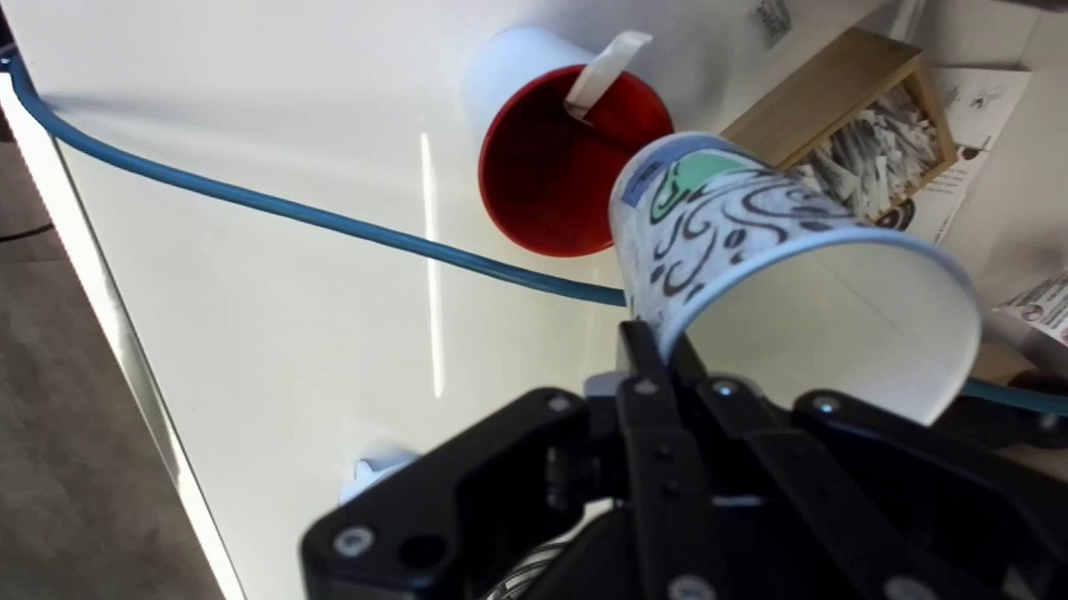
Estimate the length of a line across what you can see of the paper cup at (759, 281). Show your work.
Real size: about 12.2 cm
Edges: (610, 205), (961, 384)
Size in the image = sqrt((961 - 610)^2 + (384 - 205)^2) = 394 px
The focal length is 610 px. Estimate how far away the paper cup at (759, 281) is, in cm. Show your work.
Depth = focal length * real size / size in the image = 610 * 12.2 / 394 = 18.9 cm
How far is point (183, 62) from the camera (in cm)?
30.8
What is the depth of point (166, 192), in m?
0.34
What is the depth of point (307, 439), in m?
0.47
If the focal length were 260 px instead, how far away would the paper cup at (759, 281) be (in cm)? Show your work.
Depth = focal length * real size / size in the image = 260 * 12.2 / 394 = 8.1 cm
